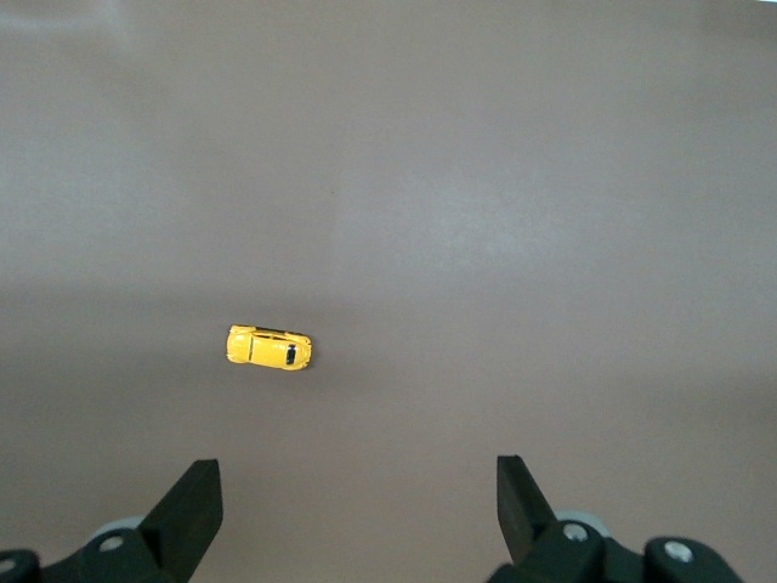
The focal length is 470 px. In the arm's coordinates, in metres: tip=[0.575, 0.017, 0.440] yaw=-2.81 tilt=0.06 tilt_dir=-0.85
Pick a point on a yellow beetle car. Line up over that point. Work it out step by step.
Yellow beetle car: pixel (276, 349)
Spot straight below the gripper: (387, 317)
Gap right in the picture ≈ -0.133 m
Gap up in the picture ≈ -0.033 m
Picture right, in the arm's axes = (cos(yaw), sin(yaw)) = (cos(-2.81), sin(-2.81)) = (-0.946, -0.326)
Picture up, in the arm's axes = (-sin(yaw), cos(yaw)) = (0.326, -0.946)
Move = gap right × picture right + gap up × picture up = -0.133 × (-0.946, -0.326) + (-0.033) × (0.326, -0.946) = (0.115, 0.075) m
Goal = tip + move = (0.575, 0.017) + (0.115, 0.075) = (0.690, 0.092) m
Distance to move = √(0.115² + 0.075²) = 0.137 m
Lined up already (within 0.02 m)? 0.137 ≥ 0.02, so no
